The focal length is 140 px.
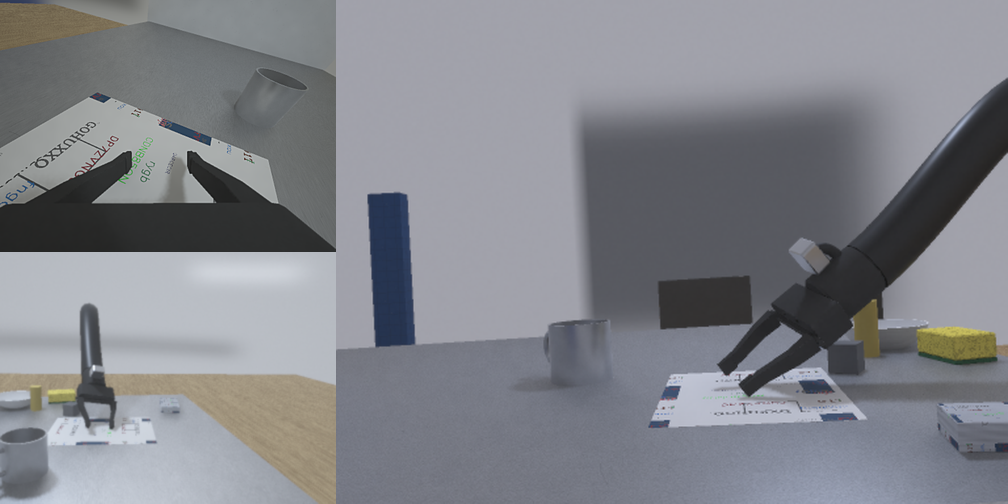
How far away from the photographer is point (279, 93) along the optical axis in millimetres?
227

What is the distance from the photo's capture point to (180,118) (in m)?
0.24

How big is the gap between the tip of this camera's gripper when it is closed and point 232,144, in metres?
0.13

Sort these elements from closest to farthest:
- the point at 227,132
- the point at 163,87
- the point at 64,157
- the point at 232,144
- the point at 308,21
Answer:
the point at 64,157
the point at 232,144
the point at 227,132
the point at 163,87
the point at 308,21

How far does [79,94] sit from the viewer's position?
23.5cm

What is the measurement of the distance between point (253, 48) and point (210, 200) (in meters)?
1.09

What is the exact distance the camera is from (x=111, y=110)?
22.3cm

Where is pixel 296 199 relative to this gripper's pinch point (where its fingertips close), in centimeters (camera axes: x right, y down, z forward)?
(16.4, 5.2, 1.4)

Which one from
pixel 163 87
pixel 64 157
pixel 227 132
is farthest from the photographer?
pixel 163 87

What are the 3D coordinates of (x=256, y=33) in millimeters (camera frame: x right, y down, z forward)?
(545, -565, 868)

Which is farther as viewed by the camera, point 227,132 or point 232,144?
point 227,132

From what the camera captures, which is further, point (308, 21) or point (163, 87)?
point (308, 21)

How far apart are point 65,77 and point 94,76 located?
0.05 m

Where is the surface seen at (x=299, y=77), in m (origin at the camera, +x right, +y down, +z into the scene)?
(0.581, -0.217, 0.629)

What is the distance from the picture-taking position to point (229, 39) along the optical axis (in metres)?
0.92

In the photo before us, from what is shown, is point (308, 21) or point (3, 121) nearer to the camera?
point (3, 121)

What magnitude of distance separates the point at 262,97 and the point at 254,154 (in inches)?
4.01

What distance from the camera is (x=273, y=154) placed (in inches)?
8.66

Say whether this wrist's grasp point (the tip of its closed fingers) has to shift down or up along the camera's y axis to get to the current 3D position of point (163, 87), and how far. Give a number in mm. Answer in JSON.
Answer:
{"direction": "up", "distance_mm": 121}

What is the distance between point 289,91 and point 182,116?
0.558 feet

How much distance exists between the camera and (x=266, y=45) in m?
0.89

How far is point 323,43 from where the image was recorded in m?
0.82

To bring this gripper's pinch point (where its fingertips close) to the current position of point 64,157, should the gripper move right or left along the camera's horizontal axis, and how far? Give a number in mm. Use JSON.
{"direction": "left", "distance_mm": 102}

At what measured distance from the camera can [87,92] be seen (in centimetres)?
24.4

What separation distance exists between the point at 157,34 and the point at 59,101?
655mm

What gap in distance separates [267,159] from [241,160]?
1.80 inches

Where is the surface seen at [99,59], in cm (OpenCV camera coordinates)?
(-16.8, -16.4, 35.1)
